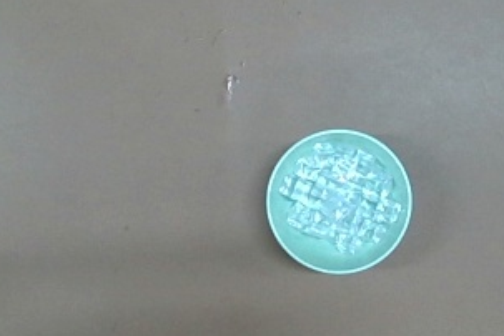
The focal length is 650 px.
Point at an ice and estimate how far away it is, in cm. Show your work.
Position in the image: (338, 198)
Edge pixels: (296, 162), (384, 233)
Size in the image = sqrt((384 - 296)**2 + (233 - 162)**2) = 113 px
Real size ~ 10.9 cm
Distance from the camera = focal length * real size / size in the image = 650 * 10.9 / 113 = 62.7 cm
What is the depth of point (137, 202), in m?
0.664
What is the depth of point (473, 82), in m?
0.633
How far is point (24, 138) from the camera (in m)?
0.666
